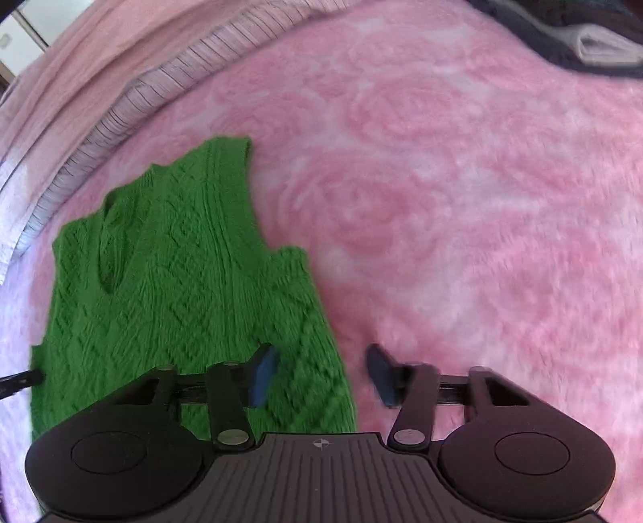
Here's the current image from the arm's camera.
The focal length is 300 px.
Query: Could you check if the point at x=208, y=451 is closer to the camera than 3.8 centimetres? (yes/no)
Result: No.
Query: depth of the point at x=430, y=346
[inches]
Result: About 6.1 inches.
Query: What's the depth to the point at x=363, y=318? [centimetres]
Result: About 17.3 centimetres.
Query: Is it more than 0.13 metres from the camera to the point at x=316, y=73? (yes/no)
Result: Yes.
